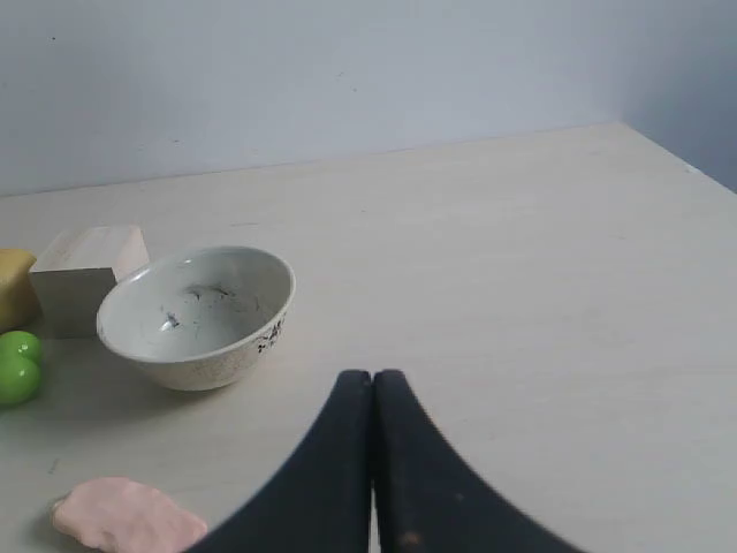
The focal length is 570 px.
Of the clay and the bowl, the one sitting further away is the bowl.
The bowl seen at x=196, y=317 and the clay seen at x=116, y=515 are 158 millimetres apart.
